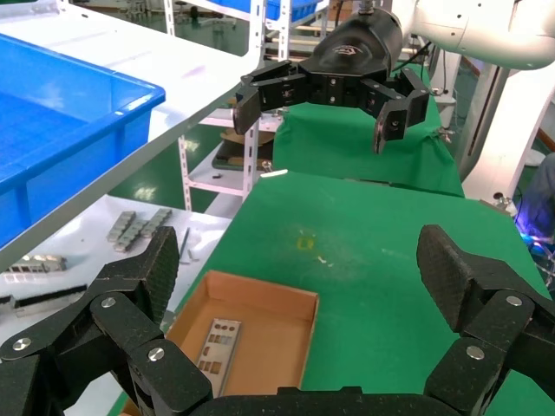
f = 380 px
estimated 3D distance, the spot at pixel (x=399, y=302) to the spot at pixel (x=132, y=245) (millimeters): 612
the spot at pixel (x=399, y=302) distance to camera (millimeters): 627
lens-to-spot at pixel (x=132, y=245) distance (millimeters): 891
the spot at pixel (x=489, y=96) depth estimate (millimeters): 1717
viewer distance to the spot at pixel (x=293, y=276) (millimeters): 666
